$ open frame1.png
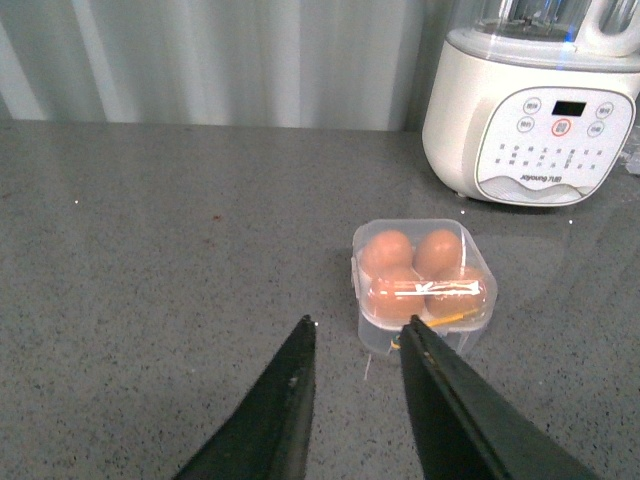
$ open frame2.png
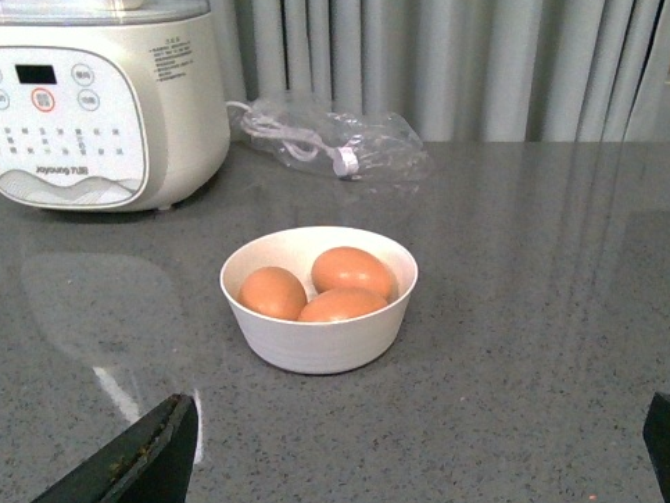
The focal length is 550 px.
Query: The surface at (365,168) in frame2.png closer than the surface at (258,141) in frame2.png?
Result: Yes
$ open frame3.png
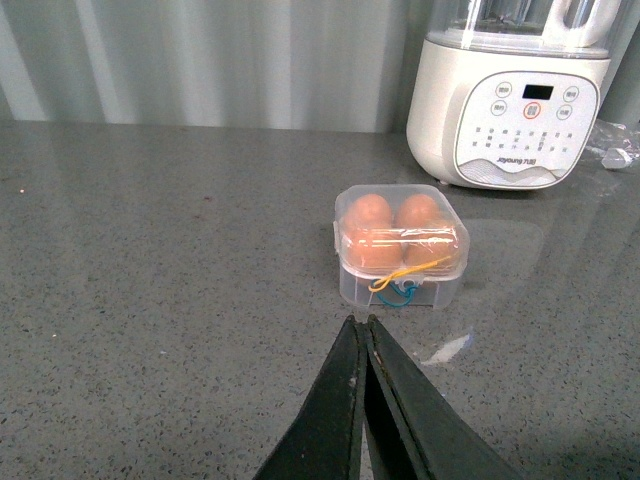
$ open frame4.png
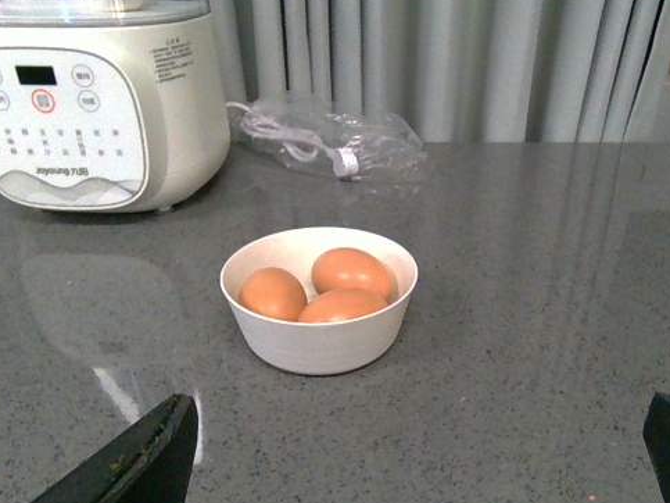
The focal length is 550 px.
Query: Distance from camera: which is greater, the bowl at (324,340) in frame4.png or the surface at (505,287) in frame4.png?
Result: The surface at (505,287) in frame4.png
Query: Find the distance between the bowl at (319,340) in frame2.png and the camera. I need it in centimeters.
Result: 29.2 centimetres
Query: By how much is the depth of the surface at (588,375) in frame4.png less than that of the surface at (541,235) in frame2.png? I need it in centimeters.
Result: 16.7 centimetres
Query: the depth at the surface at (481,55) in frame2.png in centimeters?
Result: 71.1 centimetres
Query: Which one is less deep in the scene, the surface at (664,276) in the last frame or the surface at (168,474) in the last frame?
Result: The surface at (168,474) in the last frame
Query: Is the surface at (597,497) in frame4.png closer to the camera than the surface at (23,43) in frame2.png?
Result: Yes
